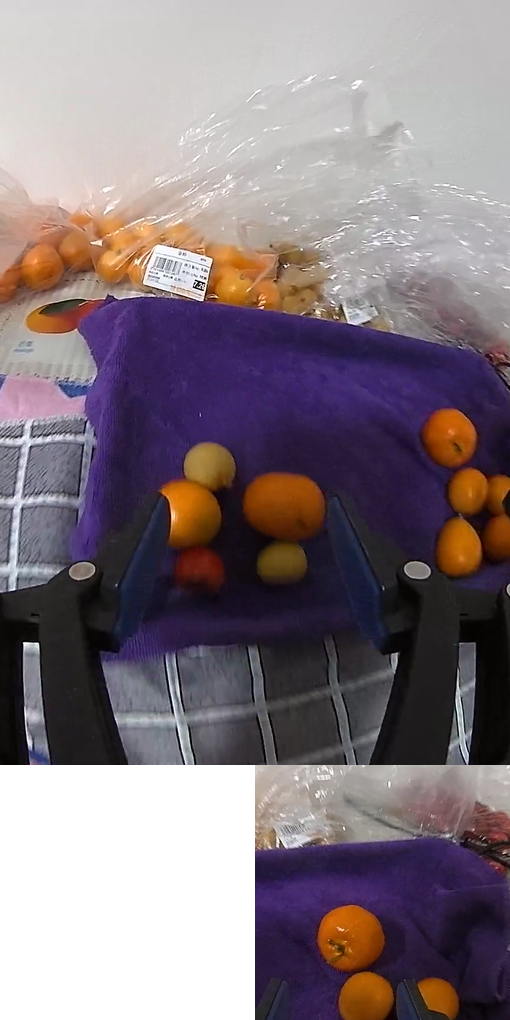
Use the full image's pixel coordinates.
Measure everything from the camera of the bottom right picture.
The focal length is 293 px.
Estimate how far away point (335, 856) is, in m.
0.247
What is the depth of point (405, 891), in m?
0.237
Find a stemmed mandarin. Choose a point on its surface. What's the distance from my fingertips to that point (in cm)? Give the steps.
Where the fingertips would meet: pixel (345, 992), depth: about 12.9 cm
Stemmed mandarin: pixel (350, 938), depth: about 17.5 cm
Forward = object depth - fingertip depth = 17.5 - 12.9 = 4.6 cm
Right of the fingertips: about 0.4 cm
Down from the fingertips: about -2.1 cm
Total distance = sqrt(forward^2 + right^2 + down^2) = sqrt(4.6^2 + 0.4^2 + (-2.1)^2) = 5.1 cm
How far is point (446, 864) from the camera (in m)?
0.224
